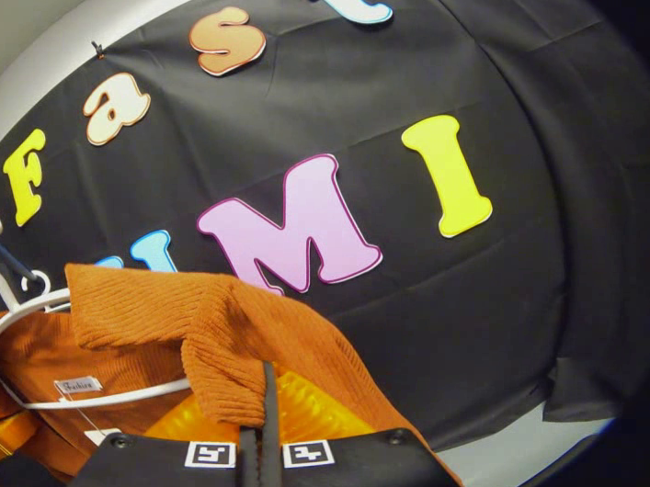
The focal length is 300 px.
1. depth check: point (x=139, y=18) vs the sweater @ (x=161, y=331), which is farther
That would be point (x=139, y=18).
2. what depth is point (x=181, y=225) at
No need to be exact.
It's roughly 62 centimetres from the lens.
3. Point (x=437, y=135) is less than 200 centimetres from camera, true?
Yes.
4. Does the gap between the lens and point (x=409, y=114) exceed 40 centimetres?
Yes.
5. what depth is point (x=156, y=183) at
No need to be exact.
61 centimetres or so.
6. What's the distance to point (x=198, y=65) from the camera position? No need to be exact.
Roughly 59 centimetres from the viewpoint.
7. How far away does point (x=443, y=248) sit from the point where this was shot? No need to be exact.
65 centimetres or so.
